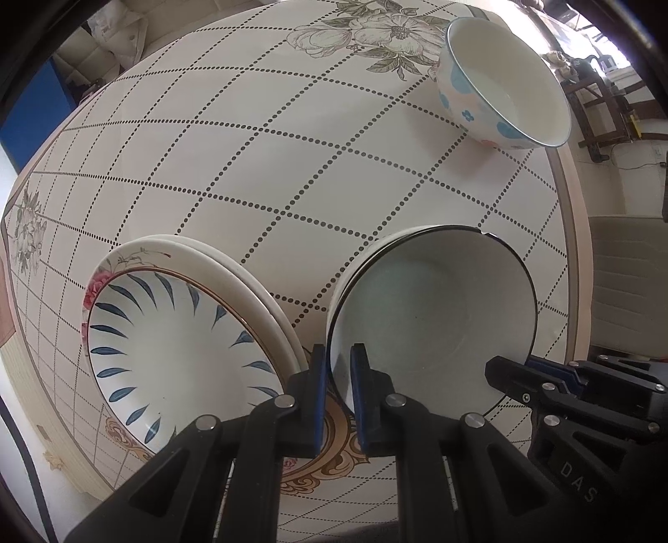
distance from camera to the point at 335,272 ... 0.178 m
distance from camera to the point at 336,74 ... 0.151 m
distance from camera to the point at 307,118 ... 0.158 m
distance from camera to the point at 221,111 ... 0.152 m
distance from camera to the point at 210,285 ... 0.130 m
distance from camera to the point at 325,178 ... 0.167 m
